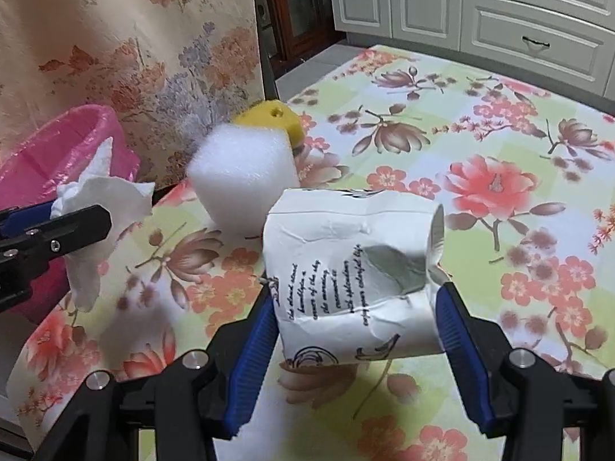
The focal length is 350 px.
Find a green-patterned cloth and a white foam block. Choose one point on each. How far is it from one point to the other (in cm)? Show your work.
Green-patterned cloth: pixel (605, 245), depth: about 21.8 cm
White foam block: pixel (242, 168), depth: about 21.5 cm
Difference across the image: about 26.8 cm
Depth difference = 21.8 - 21.5 = 0.3 cm
Distance = sqrt(difference across the image^2 + depth difference^2) = sqrt(26.8^2 + 0.3^2) = 26.8 cm
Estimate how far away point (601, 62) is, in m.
1.147
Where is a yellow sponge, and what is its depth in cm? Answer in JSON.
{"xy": [270, 114], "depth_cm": 32.1}
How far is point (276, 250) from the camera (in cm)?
11.1
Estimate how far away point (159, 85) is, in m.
0.443
